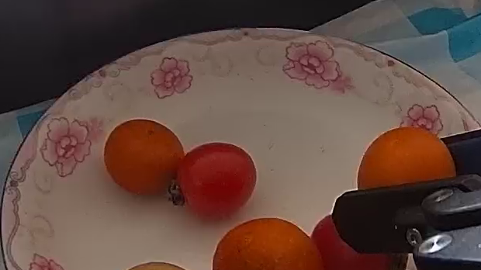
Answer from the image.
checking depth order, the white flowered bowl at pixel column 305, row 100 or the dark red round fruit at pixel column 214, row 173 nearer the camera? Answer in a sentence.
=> Of the white flowered bowl at pixel column 305, row 100 and the dark red round fruit at pixel column 214, row 173, the lower depth value goes to the dark red round fruit.
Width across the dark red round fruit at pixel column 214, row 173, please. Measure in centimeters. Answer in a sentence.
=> The dark red round fruit at pixel column 214, row 173 has a width of 2.8 centimetres.
